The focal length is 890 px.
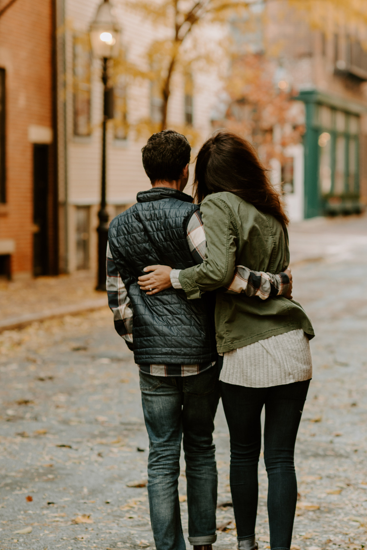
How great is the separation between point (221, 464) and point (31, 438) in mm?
1398

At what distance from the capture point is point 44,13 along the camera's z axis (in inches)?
674

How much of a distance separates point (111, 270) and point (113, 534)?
1.46 metres

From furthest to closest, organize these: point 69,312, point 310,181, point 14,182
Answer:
point 310,181
point 14,182
point 69,312

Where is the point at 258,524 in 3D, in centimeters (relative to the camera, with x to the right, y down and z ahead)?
(39, 128, 458)

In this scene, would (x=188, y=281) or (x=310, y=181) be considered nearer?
(x=188, y=281)

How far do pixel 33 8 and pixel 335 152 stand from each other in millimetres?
23105

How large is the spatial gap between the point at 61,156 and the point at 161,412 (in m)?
14.7

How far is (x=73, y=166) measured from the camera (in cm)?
1819

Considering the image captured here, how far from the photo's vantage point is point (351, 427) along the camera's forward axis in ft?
21.1

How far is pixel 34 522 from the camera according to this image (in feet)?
14.9

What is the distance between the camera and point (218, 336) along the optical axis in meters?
3.52

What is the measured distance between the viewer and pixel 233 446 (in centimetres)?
367

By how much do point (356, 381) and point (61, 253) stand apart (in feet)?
35.0

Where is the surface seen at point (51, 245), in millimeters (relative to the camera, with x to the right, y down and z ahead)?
(-2594, -579, 17604)

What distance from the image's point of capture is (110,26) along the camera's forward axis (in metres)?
14.0

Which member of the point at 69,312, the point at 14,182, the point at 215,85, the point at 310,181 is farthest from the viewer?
the point at 310,181

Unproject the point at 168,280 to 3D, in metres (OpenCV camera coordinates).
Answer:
(-0.06, 0.02, 3.49)

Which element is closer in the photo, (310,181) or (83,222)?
(83,222)

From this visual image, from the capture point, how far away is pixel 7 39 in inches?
625

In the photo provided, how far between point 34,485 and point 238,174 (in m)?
2.50

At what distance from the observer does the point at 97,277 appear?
14.4 metres

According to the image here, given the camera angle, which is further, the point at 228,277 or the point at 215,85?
the point at 215,85
